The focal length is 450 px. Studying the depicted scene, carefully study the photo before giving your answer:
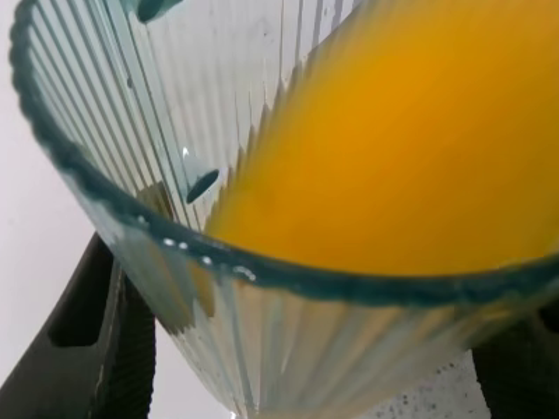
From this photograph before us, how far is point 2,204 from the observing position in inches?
10.11

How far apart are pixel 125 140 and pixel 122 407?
5.4 cm

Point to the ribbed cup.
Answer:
[289,218]

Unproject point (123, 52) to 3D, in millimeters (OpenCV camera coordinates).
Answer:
(-32, -33, 93)

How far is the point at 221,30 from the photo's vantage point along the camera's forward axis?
11.5cm

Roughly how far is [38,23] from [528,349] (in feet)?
0.309

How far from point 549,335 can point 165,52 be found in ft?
0.318

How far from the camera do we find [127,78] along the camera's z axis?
0.097 meters

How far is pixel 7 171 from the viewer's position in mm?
254

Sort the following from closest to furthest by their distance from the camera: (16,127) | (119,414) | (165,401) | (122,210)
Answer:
(122,210) → (119,414) → (16,127) → (165,401)

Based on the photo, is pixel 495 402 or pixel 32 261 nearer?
pixel 495 402

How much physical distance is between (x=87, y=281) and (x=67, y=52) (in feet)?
0.135

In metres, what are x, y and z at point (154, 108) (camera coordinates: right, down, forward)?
(-0.030, -0.025, 0.109)

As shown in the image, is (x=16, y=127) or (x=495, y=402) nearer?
(x=495, y=402)

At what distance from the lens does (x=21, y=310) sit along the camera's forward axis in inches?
10.84

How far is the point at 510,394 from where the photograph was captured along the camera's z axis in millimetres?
81

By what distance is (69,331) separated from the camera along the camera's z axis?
0.075 m

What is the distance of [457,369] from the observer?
230mm
